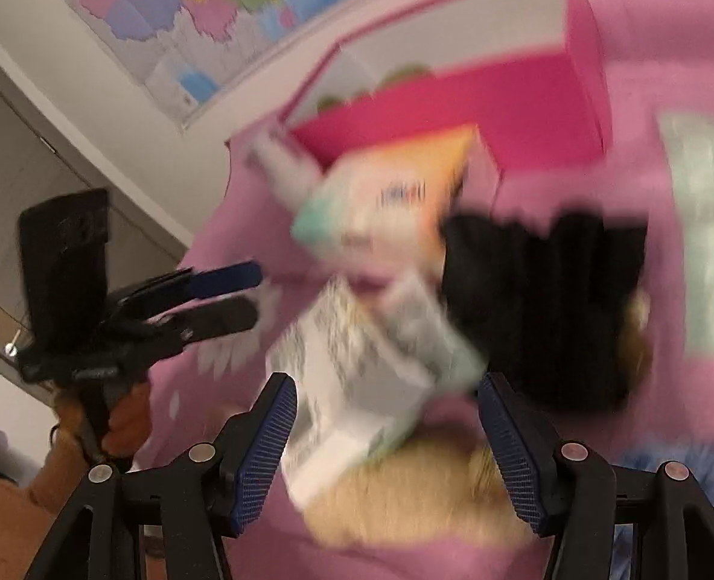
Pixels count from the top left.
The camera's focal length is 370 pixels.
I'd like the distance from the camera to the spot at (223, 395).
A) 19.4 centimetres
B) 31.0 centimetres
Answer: B
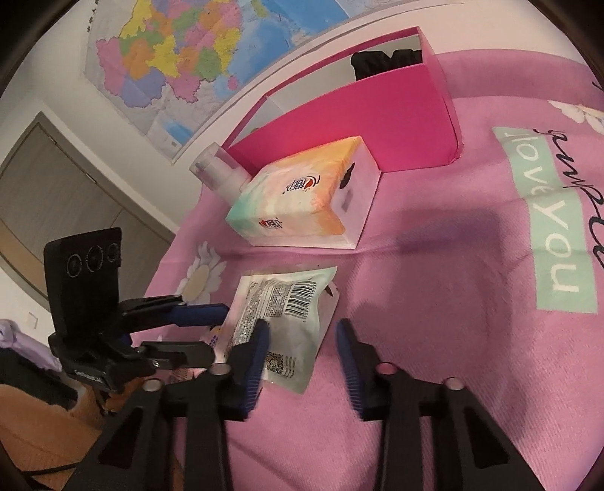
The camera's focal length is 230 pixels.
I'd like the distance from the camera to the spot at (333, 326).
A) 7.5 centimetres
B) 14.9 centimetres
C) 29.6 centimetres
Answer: B
